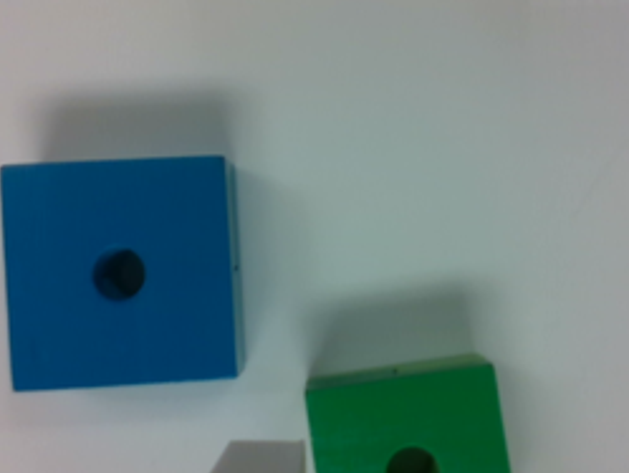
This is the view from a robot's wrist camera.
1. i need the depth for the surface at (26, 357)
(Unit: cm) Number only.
24
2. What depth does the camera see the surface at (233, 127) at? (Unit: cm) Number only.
27
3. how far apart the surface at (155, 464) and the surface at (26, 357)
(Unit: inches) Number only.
2
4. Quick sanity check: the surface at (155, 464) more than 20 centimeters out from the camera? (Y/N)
Y.
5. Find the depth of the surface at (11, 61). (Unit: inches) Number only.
11
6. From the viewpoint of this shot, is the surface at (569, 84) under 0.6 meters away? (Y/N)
Y.
